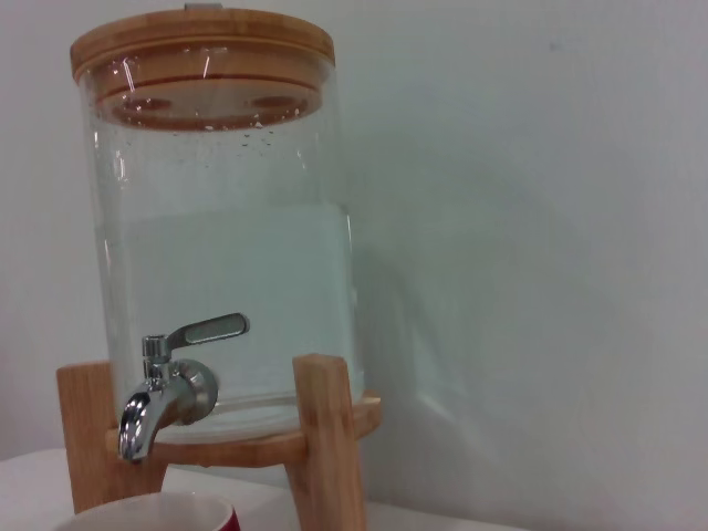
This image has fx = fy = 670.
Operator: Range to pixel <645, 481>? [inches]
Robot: 16in
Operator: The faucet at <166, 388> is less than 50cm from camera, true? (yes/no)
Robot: yes
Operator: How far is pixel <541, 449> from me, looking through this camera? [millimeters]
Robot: 450mm
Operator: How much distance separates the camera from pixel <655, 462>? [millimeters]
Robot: 409mm
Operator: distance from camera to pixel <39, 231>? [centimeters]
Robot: 78cm
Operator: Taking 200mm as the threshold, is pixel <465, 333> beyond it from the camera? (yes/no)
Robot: yes
